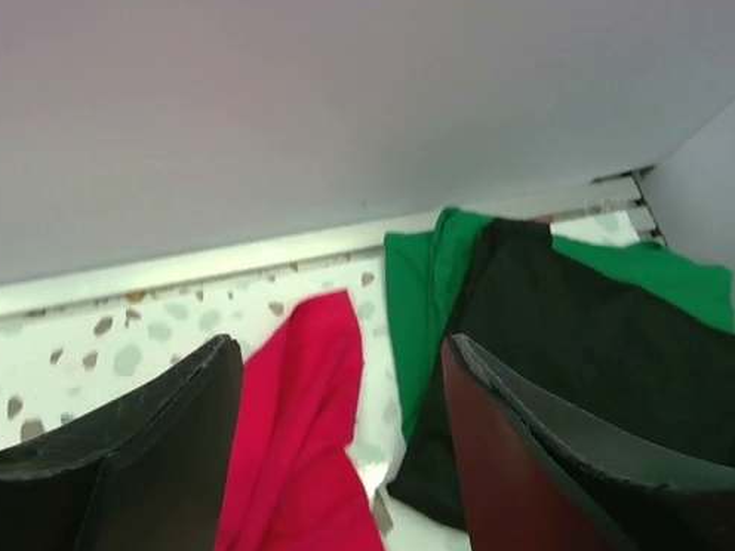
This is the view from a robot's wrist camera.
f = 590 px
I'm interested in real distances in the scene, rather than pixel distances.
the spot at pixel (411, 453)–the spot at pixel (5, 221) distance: 26.4 cm.
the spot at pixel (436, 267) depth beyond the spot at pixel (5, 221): 8.9 cm.
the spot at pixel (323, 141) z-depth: 32.8 cm.
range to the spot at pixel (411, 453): 34.9 cm.
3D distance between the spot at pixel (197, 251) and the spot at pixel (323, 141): 12.9 cm.
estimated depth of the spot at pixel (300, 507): 34.0 cm.
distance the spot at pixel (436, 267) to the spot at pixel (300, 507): 17.5 cm.
